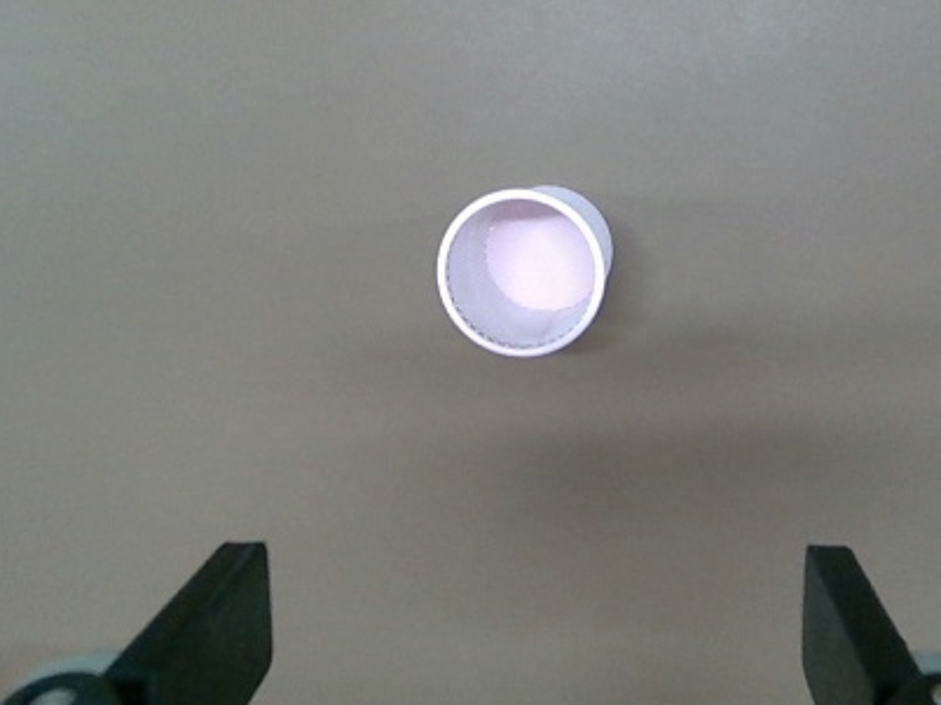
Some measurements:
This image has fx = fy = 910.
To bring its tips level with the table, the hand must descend 40.8 cm.
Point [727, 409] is 0.0 cm above the table.
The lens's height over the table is 56.3 cm.
